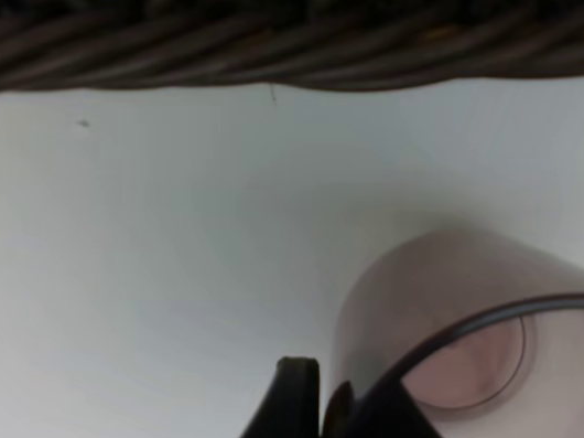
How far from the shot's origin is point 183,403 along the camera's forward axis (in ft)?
0.577

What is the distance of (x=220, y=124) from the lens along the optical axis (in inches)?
6.79

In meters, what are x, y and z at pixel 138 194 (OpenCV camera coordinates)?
(-0.039, -0.006, 0.172)

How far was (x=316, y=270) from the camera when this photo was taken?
0.578 ft

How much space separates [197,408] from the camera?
0.176 metres

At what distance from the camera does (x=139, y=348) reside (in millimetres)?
174

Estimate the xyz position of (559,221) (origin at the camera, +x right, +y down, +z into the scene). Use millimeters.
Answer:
(72, 1, 180)

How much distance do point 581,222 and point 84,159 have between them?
0.432ft

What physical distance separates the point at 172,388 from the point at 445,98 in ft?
0.341

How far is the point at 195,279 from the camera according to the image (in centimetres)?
17.4

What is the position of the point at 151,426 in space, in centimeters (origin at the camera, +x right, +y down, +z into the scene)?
(-3.6, 5.3, 17.6)

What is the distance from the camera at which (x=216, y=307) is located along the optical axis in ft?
0.575

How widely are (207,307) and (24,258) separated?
0.047 m

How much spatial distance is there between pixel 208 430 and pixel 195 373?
1.5cm

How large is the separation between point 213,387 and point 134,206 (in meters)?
0.051

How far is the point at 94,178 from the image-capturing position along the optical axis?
17.1cm

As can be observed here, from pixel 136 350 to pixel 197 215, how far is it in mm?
38

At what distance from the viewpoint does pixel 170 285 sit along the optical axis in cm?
17.4
